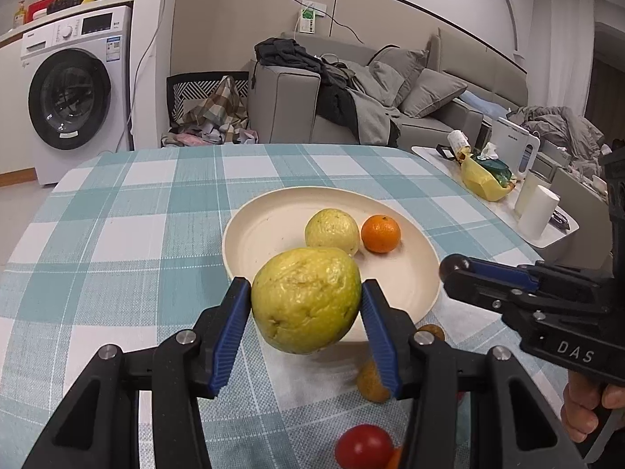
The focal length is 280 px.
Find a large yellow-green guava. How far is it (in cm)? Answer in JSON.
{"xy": [306, 300], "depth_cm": 9.8}
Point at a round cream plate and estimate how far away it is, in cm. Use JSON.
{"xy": [268, 237], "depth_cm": 26.3}
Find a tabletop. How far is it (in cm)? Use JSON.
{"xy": [103, 246], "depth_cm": 21.7}
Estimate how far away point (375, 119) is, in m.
1.152
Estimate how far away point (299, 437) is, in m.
0.120
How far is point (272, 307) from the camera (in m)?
0.100
